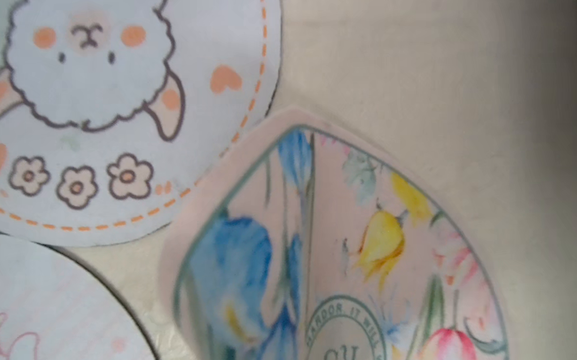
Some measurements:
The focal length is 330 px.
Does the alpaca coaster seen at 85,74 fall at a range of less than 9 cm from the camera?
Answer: no
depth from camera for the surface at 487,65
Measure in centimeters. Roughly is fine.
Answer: Around 16 cm.
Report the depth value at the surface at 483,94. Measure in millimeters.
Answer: It's roughly 154 mm from the lens.
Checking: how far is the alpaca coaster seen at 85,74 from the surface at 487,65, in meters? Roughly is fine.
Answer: roughly 0.18 m
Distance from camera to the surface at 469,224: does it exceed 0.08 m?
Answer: yes
